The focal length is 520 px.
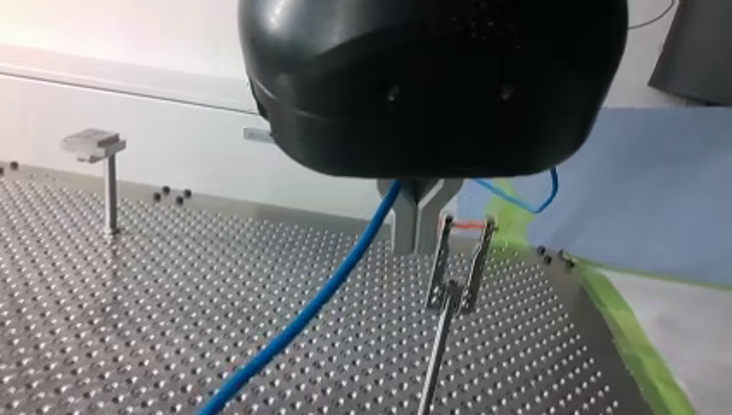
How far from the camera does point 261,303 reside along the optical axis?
0.50 meters

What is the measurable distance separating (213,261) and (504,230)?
0.42 meters

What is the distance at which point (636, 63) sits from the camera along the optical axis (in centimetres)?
124.5

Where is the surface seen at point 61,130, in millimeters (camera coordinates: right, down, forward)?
(-701, -211, 1187)

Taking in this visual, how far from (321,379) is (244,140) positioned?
858 mm

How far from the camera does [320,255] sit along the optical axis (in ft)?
2.02

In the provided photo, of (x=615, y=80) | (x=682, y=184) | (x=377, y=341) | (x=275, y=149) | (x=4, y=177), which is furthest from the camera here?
(x=615, y=80)

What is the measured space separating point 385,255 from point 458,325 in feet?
0.51

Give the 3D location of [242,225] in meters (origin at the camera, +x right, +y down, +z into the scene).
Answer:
(-0.162, 0.002, 0.658)

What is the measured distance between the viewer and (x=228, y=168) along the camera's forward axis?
1.20m

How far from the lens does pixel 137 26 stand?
1.32 m

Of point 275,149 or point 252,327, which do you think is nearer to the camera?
point 252,327

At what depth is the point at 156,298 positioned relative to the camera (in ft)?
1.59

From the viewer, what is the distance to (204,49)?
1.33 meters

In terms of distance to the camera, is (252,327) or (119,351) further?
(252,327)

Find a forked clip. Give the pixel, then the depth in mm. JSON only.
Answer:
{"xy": [449, 294], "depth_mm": 327}

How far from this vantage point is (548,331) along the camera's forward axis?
0.54 m

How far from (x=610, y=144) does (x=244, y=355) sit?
2.956 feet
